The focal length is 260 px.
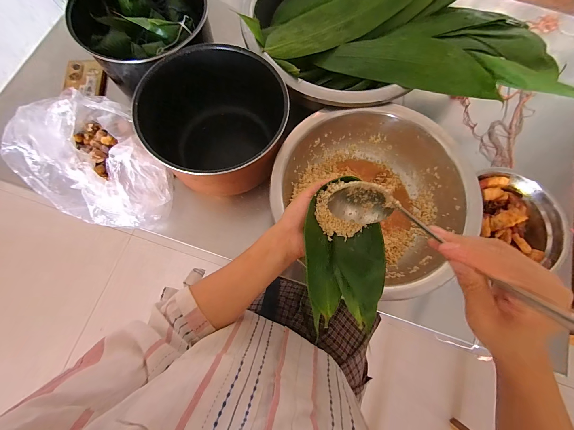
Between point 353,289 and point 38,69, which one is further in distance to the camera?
point 38,69

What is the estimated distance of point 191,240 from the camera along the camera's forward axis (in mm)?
572

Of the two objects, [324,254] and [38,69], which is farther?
[38,69]

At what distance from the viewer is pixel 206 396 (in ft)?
0.706

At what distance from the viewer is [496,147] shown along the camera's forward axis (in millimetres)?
542

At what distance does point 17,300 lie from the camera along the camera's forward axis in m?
1.217

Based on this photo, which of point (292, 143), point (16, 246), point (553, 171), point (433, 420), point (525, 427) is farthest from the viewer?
point (16, 246)

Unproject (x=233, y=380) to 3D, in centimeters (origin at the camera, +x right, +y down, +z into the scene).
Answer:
(-4.9, 15.3, 24.0)

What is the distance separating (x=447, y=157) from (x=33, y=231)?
1.556m

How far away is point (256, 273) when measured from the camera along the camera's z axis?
31.6 centimetres

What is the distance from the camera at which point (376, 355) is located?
1.020 meters

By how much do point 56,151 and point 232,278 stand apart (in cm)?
41.3

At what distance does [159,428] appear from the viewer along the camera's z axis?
17.9 centimetres

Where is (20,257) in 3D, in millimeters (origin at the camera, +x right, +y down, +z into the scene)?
(-1216, 193, 1187)

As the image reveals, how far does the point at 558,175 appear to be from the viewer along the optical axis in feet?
1.845

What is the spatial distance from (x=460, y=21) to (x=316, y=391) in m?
0.599

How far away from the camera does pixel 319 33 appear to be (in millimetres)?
478

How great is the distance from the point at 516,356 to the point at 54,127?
0.680m

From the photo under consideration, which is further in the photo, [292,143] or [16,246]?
[16,246]

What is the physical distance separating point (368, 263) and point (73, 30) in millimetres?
587

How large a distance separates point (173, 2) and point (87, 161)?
339 mm

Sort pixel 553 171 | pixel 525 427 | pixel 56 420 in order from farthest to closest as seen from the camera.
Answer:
1. pixel 553 171
2. pixel 525 427
3. pixel 56 420

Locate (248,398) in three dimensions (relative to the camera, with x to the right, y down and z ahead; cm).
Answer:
(-3.4, 16.7, 23.7)
